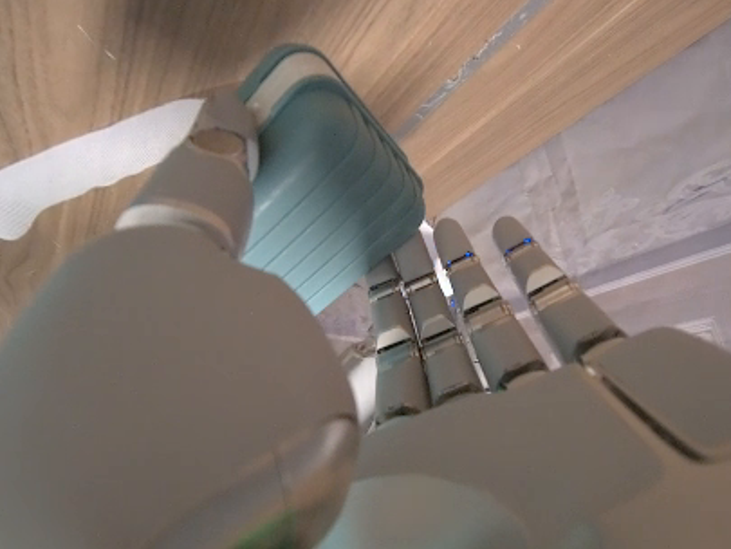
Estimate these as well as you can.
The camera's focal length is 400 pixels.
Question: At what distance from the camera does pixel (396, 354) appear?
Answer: I'd estimate 12.8 cm.

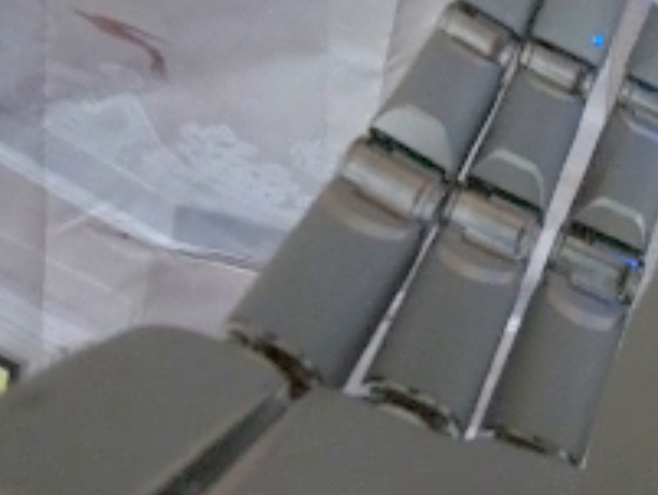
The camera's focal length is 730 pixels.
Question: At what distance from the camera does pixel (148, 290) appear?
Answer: I'd estimate 48.6 cm.

